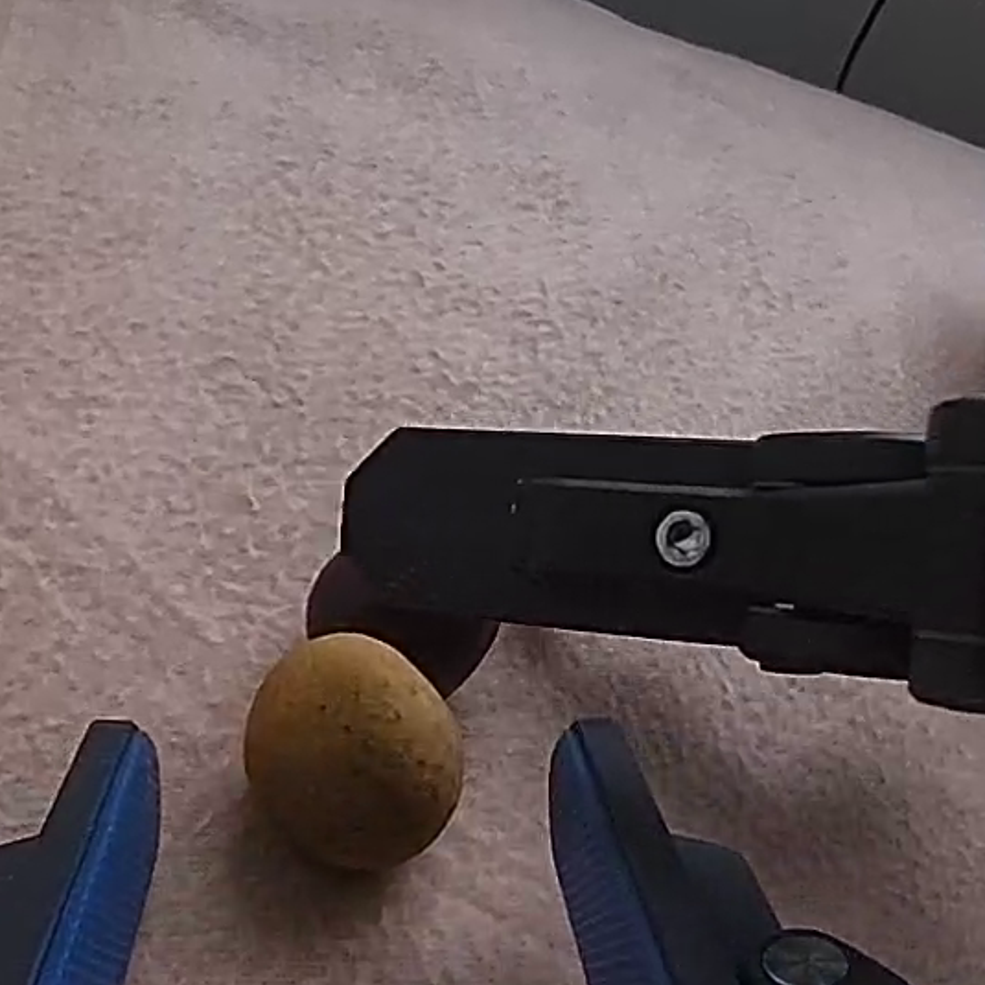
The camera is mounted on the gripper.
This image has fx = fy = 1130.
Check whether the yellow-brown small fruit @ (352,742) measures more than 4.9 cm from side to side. Nope
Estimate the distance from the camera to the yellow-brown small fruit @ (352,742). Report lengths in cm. 11.9
